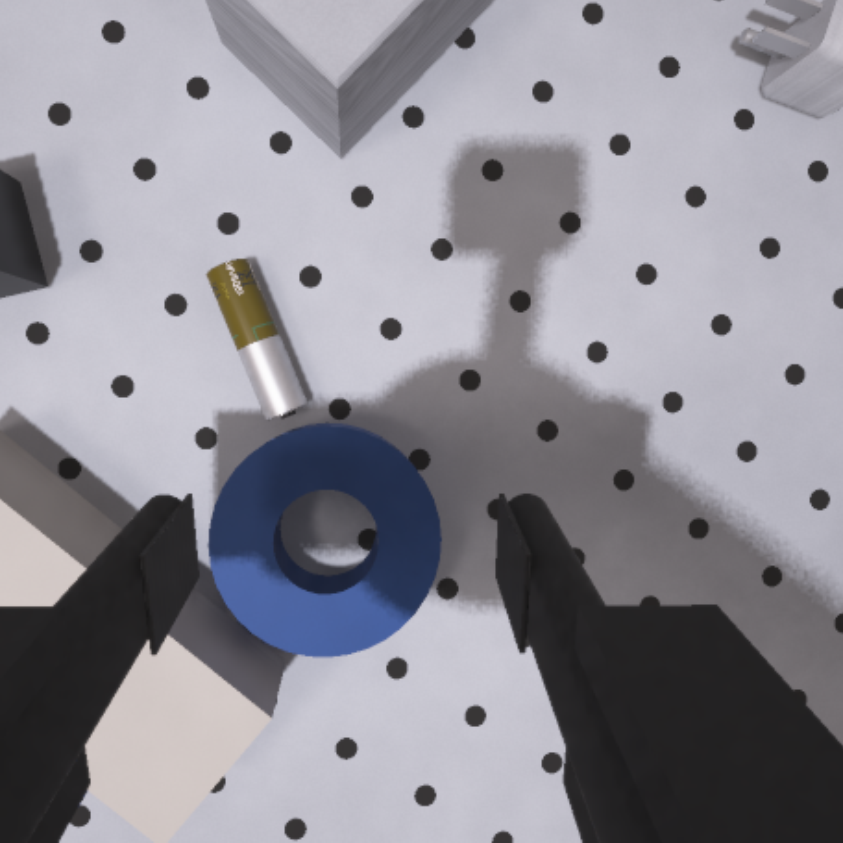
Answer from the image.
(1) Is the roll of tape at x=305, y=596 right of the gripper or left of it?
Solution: left
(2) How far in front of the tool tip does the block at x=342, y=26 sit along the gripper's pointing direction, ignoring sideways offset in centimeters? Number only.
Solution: 3.9
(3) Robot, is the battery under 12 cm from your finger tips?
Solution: yes
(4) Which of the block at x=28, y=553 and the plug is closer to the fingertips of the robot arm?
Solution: block
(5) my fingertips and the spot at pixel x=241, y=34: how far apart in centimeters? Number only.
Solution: 14.5
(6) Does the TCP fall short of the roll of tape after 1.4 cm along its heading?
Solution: yes
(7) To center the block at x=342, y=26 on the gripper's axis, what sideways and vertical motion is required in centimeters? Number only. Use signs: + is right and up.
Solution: -0.1, 12.0
